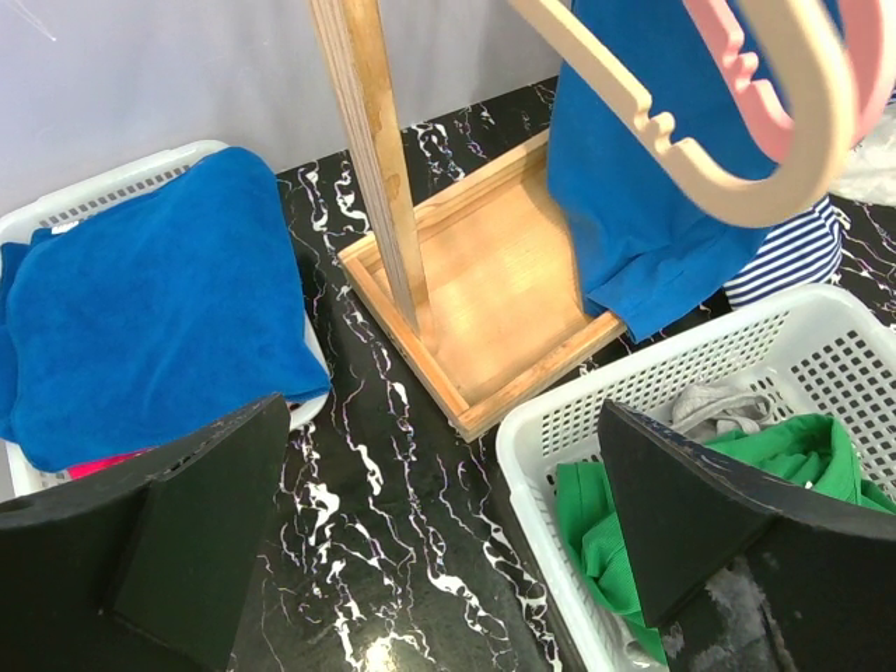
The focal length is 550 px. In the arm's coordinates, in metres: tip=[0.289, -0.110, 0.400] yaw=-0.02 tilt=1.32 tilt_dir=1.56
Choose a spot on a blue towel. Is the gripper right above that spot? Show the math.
Blue towel: at (154, 318)
Where the gripper would land: (463, 547)
Error right in the picture ≈ -0.269 m
Error up in the picture ≈ 0.175 m
Picture right, in the arm's axes = (cos(yaw), sin(yaw)) = (cos(-0.02), sin(-0.02)) = (1.000, -0.020)
Picture up, in the arm's axes = (-sin(yaw), cos(yaw)) = (0.020, 1.000)
Move = error right × picture right + error up × picture up = -0.269 × (1.000, -0.020) + 0.175 × (0.020, 1.000) = (-0.266, 0.180) m
Goal = tip + move = (0.289, -0.110) + (-0.266, 0.180) = (0.023, 0.070) m
Distance to move = √((-0.266)² + 0.180²) = 0.321 m
Lined up (within 0.02 m)? 0.321 ≥ 0.02, so no
